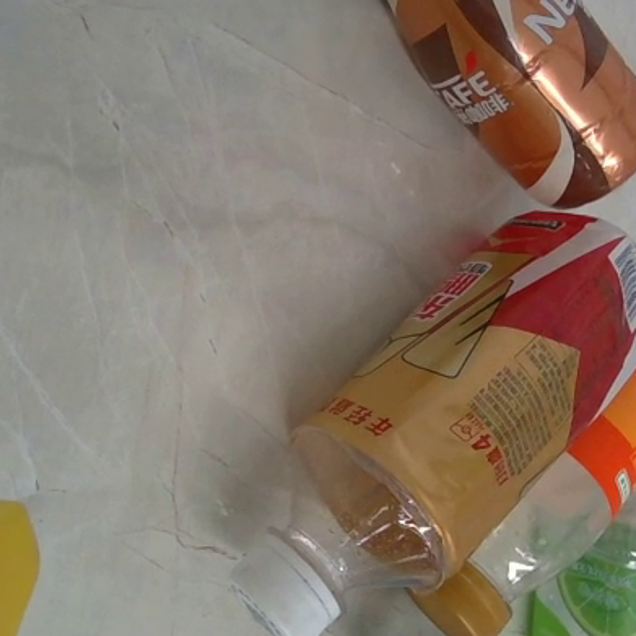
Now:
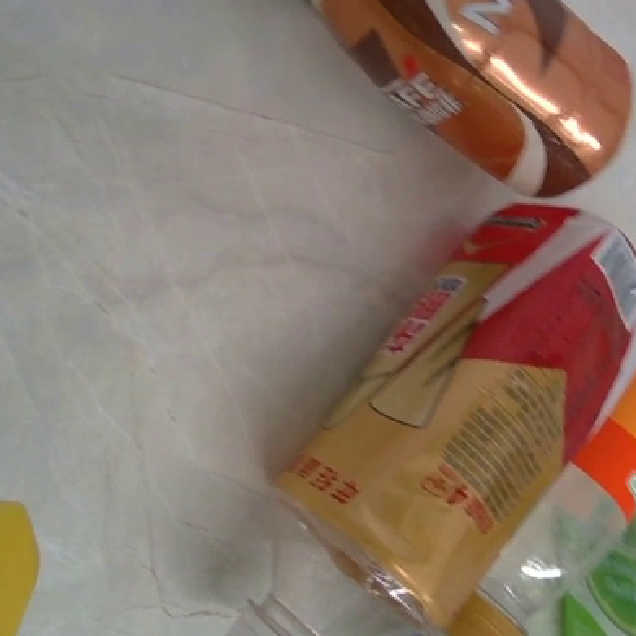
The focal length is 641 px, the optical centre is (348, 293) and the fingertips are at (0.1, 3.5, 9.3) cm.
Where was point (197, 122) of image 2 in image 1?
[274, 82]
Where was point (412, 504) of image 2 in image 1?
[441, 443]
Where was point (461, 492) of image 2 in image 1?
[485, 439]
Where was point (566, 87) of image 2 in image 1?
[600, 105]
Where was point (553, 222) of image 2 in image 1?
[574, 225]
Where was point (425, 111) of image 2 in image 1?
[473, 109]
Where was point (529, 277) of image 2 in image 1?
[552, 266]
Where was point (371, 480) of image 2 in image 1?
[405, 418]
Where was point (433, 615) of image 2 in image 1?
[450, 553]
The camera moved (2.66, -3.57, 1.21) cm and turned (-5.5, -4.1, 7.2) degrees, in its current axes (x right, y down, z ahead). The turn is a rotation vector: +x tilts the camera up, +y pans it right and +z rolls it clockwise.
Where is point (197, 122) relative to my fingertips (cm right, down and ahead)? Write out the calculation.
Match in image 1: (274, 82)
Lens distortion: small
Without the rotation = (274, 82) rotated by (5.5, 4.1, -7.2) degrees = (288, 22)
Disparity in y = 22 - 122 = -100 px
Pixels from centre = 22 - 293 = -271 px
Depth = (focal length * move down - pixels from centre * move ahead) / disparity = (641 * (-3.57) - (-271) * 1.21) / (-100) = (-2288.37 - (-327.91)) / (-100) = -1960.46 / (-100) = 19.6 cm
Right of the camera = (x - centre x) * depth / focal length = (197 - 348) * 19.6 / 641 = -4.6 cm
Down from the camera = (y - centre y) * depth / focal length = (122 - 293) * 19.6 / 641 = -5.2 cm
From the fingertips = (right, down, depth) - fingertips = (-4.6, -5.2, 19.6) - (0.1, 3.5, 9.3) = (-4.7, -8.7, 10.3) cm
Is that point where the fingertips would close? no
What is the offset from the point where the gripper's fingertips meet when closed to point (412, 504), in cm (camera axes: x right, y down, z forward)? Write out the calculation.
Match in image 1: (441, 443)
Lens distortion: small
Without the rotation = (441, 443) rotated by (5.5, 4.1, -7.2) degrees = (501, 366)
Disparity in y = 366 - 504 = -138 px
Pixels from centre = 366 - 293 = 73 px
Depth = (focal length * move down - pixels from centre * move ahead) / disparity = (641 * (-3.57) - 73 * 1.21) / (-138) = (-2288.37 - 88.33) / (-138) = -2376.7 / (-138) = 17.2 cm
Right of the camera = (x - centre x) * depth / focal length = (412 - 348) * 17.2 / 641 = 1.7 cm
Down from the camera = (y - centre y) * depth / focal length = (504 - 293) * 17.2 / 641 = 5.7 cm
From the fingertips = (right, down, depth) - fingertips = (1.7, 5.7, 17.2) - (0.1, 3.5, 9.3) = (1.6, 2.2, 7.9) cm
Is that point where the fingertips would close? no
